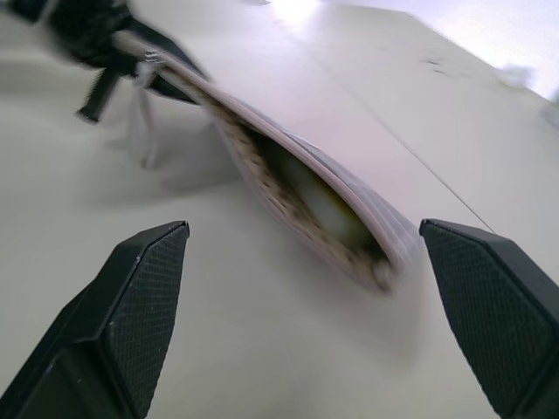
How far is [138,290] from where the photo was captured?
68 millimetres

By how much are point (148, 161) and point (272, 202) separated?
0.10 m

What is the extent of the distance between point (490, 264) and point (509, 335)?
14mm

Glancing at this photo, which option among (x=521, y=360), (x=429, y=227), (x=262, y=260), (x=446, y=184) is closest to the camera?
(x=521, y=360)

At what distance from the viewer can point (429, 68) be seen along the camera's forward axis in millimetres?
557

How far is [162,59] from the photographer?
19.3 centimetres

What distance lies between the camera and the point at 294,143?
17.6cm

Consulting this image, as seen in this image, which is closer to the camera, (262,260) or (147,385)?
(147,385)

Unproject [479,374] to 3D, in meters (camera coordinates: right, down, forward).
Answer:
(0.044, 0.036, 0.074)

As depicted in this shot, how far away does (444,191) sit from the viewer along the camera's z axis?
31.4 centimetres

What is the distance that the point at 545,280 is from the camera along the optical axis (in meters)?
0.06

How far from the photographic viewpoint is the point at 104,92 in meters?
0.23

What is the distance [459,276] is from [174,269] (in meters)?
0.07

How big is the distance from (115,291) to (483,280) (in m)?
0.07

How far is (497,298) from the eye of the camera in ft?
0.22

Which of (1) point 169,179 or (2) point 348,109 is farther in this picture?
(2) point 348,109

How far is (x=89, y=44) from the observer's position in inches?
8.22

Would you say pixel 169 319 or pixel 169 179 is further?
pixel 169 179

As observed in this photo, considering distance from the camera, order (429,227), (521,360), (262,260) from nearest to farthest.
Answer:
(521,360)
(429,227)
(262,260)

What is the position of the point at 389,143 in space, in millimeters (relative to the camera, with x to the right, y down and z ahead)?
(117, -67, 353)

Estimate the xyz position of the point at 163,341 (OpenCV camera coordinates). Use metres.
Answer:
(-0.026, 0.031, 0.079)

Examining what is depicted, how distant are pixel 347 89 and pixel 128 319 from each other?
1.353 feet
